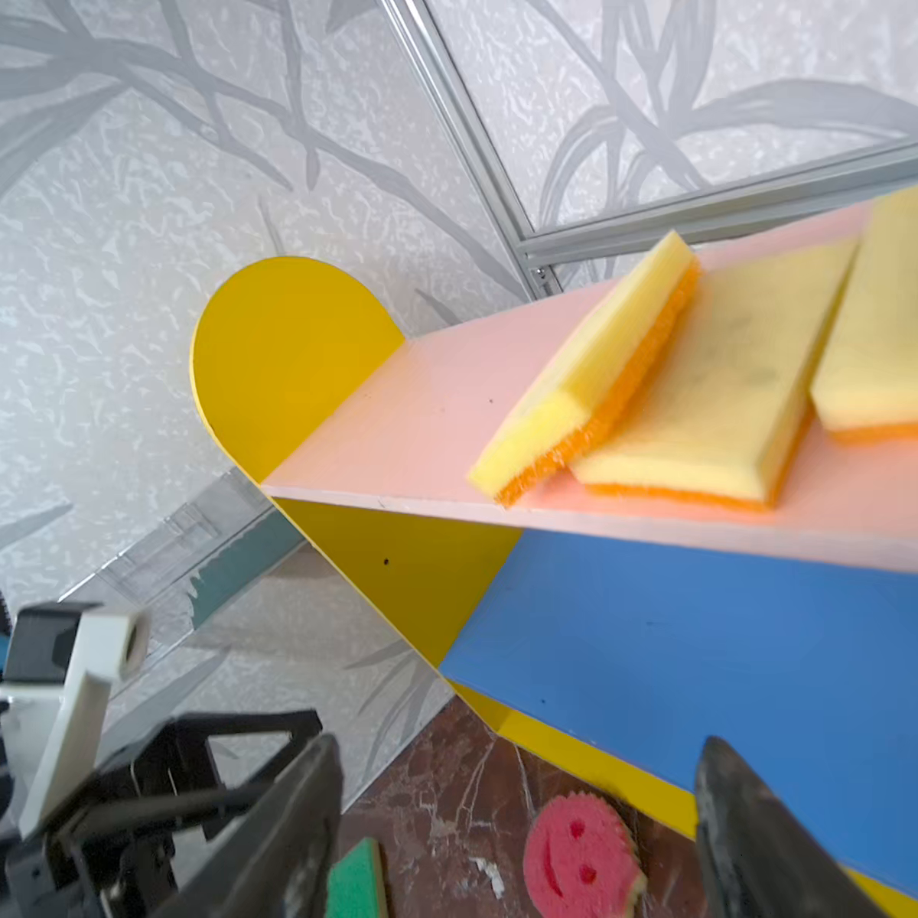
For someone facing the lens head-on, which arm, right or left, would have to reach across their body to touch the yellow sponge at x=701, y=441?
A) right B) left

A

Suppose a sheet of paper hides the photo's right half. Would most of the blue board at x=909, y=699 be hidden?
A) no B) yes

B

Hit the yellow sponge from its right side, as seen in the image: would it move toward the picture's middle?
A) no B) yes

B

